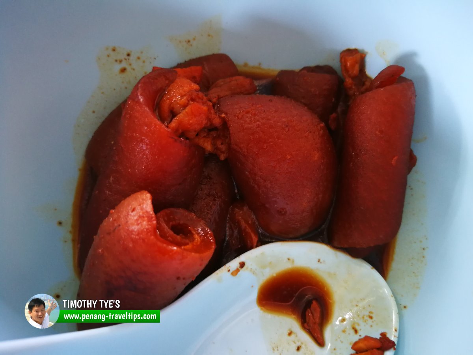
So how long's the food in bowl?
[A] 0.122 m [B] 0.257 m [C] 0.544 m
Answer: [A]
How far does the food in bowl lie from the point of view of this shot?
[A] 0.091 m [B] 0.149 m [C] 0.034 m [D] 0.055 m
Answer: [B]
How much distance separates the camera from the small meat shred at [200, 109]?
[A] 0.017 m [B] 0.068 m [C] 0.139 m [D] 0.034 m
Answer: [C]
